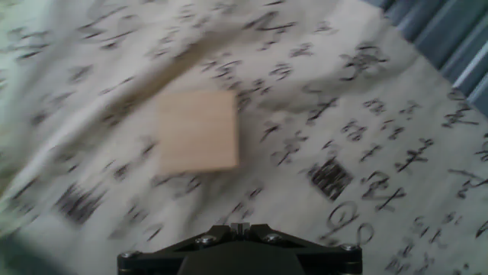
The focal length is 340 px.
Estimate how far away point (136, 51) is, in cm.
30.8
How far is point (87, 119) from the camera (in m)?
0.302
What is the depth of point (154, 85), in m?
0.307
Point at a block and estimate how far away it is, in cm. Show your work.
Position in the image: (197, 146)
Edges: (195, 91), (199, 171)
Size in pixels = sqrt((199 - 195)**2 + (171 - 91)**2) = 80 px
Physical size ~ 6.0 cm
Distance = focal length * physical size / size in pixels = 340 * 6.0 / 80 = 25.5 cm
